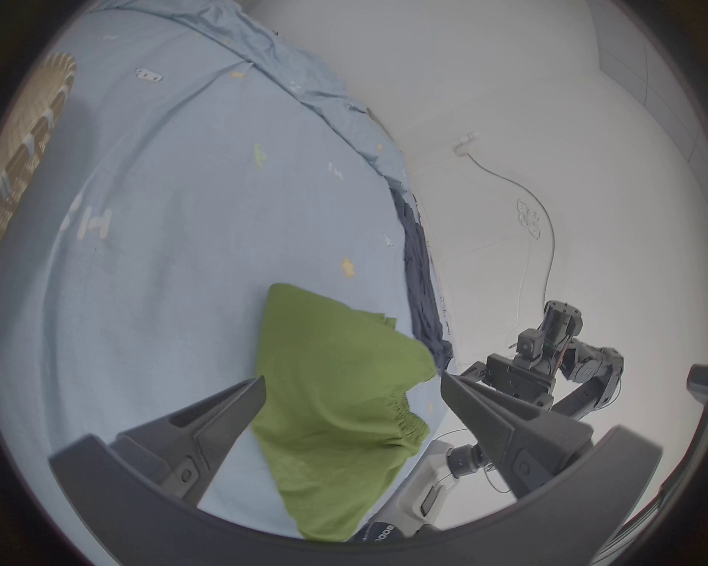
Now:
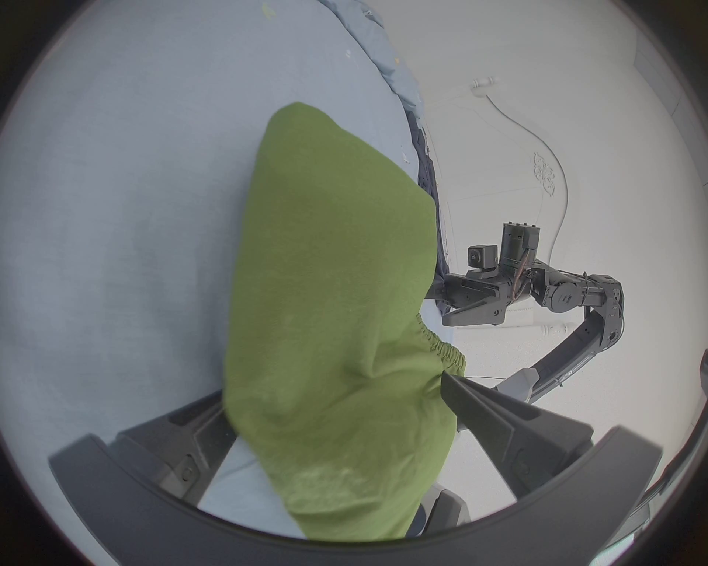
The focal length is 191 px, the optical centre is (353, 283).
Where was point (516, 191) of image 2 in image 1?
[503, 240]
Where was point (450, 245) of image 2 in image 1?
[447, 300]
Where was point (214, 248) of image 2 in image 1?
[252, 361]
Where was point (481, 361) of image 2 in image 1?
hidden
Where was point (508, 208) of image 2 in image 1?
[498, 258]
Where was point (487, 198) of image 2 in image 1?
[477, 252]
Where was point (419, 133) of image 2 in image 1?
[406, 206]
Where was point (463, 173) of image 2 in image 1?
[453, 231]
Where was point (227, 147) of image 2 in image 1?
[252, 307]
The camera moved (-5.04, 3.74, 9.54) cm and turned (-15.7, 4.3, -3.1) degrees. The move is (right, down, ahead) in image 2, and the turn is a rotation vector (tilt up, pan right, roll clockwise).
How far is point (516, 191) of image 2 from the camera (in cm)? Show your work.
Same point in image 1: (503, 240)
Lens distortion: too large to triangulate
Depth ~ 65.1 cm
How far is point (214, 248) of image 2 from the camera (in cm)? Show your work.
Same point in image 1: (252, 361)
Lens distortion: too large to triangulate
Depth ~ 6.8 cm
